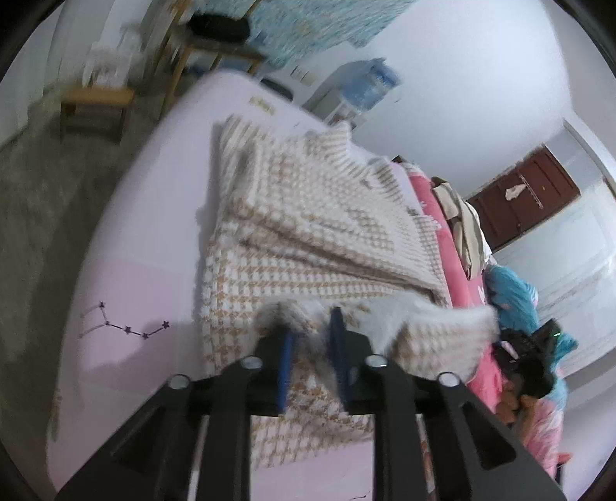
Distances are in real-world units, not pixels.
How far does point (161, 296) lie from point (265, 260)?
3.82 inches

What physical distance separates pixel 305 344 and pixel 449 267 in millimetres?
542

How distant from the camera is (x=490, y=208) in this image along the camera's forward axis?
2310 mm

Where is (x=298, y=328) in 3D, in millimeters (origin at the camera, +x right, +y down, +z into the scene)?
(-5, 37, 109)

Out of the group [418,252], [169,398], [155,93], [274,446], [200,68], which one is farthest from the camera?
[200,68]

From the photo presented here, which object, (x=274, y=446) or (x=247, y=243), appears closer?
(x=274, y=446)

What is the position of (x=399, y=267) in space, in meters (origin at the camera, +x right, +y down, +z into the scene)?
(0.122, 0.022, 0.302)

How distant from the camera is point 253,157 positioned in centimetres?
23.8

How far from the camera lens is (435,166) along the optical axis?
80.63 inches

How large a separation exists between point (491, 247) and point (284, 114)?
291.7cm

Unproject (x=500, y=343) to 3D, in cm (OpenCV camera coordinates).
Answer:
(32.4, 15.2, 28.3)

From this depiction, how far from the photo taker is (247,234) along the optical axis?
200 mm

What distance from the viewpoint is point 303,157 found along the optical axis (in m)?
0.30

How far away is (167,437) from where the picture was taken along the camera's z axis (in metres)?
0.04

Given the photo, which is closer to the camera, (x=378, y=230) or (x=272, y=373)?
(x=272, y=373)

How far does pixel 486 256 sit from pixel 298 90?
155.6 cm

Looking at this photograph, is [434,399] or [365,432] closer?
[434,399]

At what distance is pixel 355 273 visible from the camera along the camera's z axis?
0.27 metres

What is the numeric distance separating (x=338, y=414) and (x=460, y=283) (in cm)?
50.4

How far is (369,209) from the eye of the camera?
344mm

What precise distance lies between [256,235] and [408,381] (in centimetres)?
16.8

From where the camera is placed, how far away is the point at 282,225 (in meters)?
0.21

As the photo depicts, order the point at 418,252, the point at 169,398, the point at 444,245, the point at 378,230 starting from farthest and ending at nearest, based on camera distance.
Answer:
1. the point at 444,245
2. the point at 418,252
3. the point at 378,230
4. the point at 169,398
